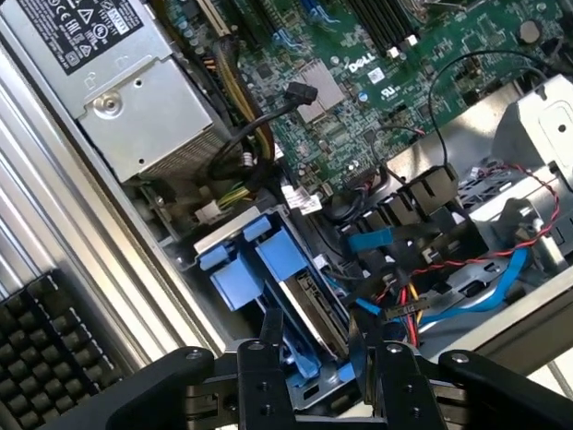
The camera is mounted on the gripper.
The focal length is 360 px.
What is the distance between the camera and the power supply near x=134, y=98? 20.3cm
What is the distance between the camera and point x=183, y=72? 20.6cm
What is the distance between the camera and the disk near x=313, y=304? 22.8cm
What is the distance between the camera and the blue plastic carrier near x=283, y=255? 22.0cm
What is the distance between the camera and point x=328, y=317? 22.8cm
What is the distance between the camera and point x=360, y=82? 35.2cm
